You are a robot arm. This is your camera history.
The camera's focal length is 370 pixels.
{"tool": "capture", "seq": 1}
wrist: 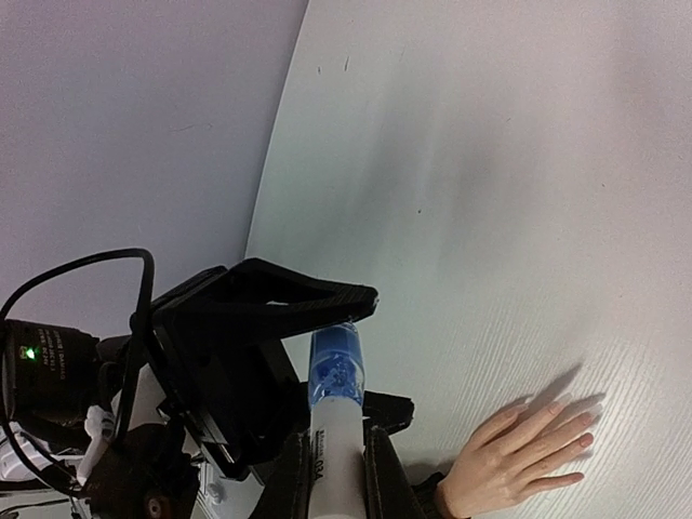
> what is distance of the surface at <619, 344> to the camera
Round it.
25 centimetres
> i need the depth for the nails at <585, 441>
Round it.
24 centimetres
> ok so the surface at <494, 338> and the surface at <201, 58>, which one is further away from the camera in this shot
the surface at <201, 58>
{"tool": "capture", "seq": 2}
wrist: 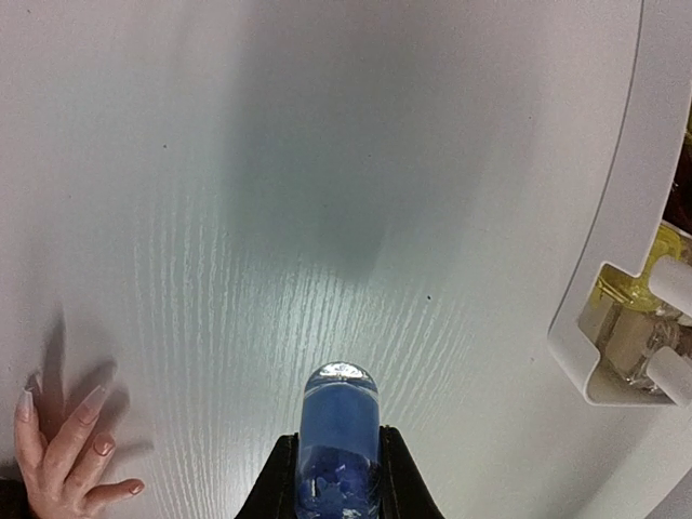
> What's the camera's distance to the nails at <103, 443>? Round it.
15 centimetres
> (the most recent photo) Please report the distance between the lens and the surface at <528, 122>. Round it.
12 centimetres
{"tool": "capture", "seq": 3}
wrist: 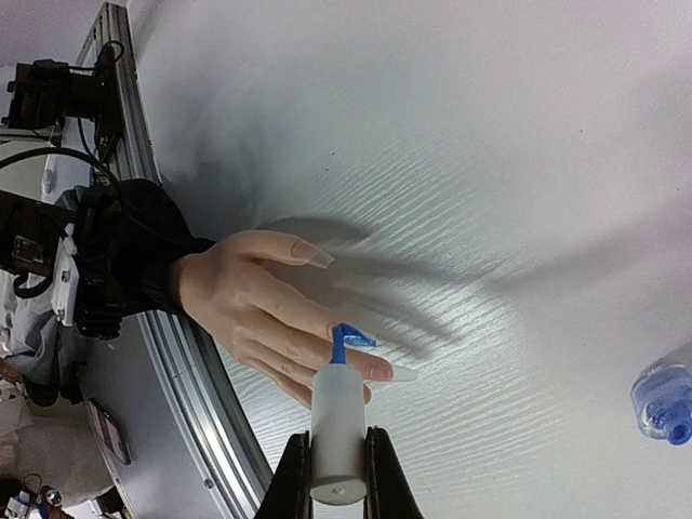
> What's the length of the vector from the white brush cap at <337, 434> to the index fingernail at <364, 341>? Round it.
6 centimetres
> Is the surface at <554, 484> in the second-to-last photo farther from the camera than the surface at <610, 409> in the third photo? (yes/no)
yes
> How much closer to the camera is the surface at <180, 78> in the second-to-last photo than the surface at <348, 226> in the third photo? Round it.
11 centimetres
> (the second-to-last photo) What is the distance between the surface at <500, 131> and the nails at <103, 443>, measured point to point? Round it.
23 centimetres
